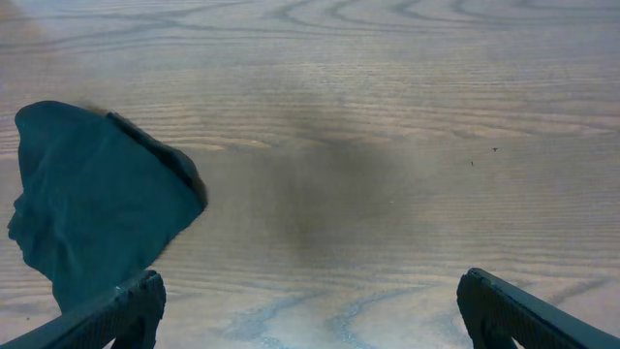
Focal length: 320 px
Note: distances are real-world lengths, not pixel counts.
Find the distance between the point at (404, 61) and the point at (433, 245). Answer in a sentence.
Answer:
Going straight from the point at (404, 61) to the point at (433, 245) covers 27.2 centimeters.
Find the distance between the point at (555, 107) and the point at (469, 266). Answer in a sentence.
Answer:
Going straight from the point at (555, 107) to the point at (469, 266) covers 25.9 centimeters.
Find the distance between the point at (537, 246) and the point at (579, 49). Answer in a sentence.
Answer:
Going straight from the point at (537, 246) to the point at (579, 49) covers 31.9 centimeters.
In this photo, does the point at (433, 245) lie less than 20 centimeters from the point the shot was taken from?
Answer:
no
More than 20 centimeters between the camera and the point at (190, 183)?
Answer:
yes
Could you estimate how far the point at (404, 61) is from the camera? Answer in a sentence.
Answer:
The photo places the point at (404, 61) at a depth of 46.6 centimeters.
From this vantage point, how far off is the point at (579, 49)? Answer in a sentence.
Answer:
The z-distance from the camera to the point at (579, 49) is 45.8 centimeters.
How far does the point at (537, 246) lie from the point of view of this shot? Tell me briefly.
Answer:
The scene depth at the point at (537, 246) is 35.0 centimeters.
